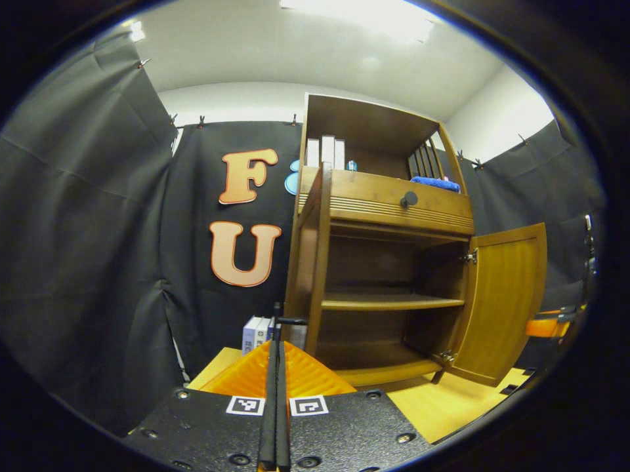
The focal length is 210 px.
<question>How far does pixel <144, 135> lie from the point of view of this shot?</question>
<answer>About 56.8 cm</answer>
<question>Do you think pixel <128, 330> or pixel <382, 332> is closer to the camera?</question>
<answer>Pixel <128, 330></answer>
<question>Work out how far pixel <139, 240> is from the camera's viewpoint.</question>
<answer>About 62.0 cm</answer>
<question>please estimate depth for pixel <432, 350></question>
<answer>About 57.3 cm</answer>
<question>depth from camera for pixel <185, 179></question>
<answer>About 84.4 cm</answer>
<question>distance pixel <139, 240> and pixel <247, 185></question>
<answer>About 54.8 cm</answer>
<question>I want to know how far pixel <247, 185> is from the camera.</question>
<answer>About 88.0 cm</answer>
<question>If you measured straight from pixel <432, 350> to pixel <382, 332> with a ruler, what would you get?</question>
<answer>About 27.8 cm</answer>
